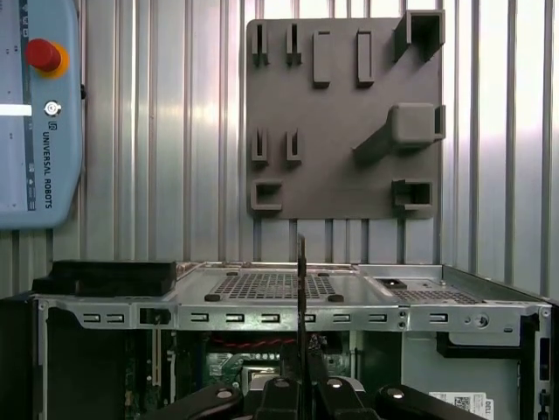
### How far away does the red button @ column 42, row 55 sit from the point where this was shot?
Approximately 333 mm.

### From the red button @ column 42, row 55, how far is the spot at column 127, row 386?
Approximately 349 mm.

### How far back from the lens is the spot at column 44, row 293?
Approximately 232 mm.

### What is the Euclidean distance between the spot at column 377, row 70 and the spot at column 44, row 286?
Approximately 362 mm.

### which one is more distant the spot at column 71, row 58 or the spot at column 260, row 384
The spot at column 71, row 58.

